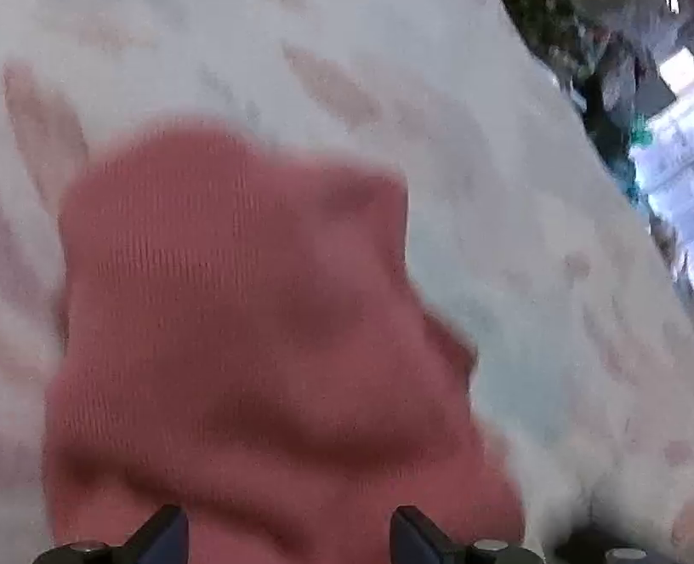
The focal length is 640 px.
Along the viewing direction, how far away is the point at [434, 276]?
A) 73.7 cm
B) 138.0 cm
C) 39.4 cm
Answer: C)
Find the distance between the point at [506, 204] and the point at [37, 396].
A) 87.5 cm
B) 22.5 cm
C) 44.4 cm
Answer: C)
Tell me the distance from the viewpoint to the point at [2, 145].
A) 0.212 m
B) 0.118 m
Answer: A)
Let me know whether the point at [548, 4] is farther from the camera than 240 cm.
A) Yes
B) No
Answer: B)
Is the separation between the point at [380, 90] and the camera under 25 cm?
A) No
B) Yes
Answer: A)
